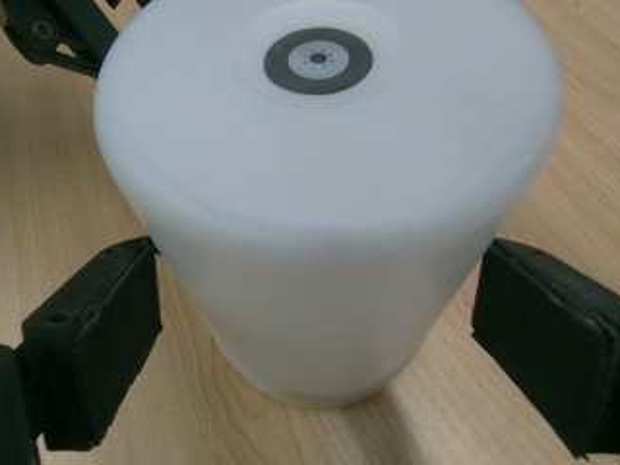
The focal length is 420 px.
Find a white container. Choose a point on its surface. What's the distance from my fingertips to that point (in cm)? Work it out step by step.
Where the fingertips would meet: pixel (313, 256), depth ~ 11.2 cm
White container: pixel (324, 186), depth ~ 5.7 cm
Ahead = object depth - fingertip depth = 5.7 - 11.2 = -5.5 cm
Right of the fingertips ~ -0.3 cm
Down from the fingertips ~ -1.3 cm
Straight-line distance = sqrt(ahead**2 + right**2 + down**2) = sqrt((-5.5)**2 + (-0.3)**2 + (-1.3)**2) = 5.7 cm
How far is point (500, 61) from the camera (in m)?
0.067
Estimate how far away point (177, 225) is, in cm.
6.1
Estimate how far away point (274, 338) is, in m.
0.100
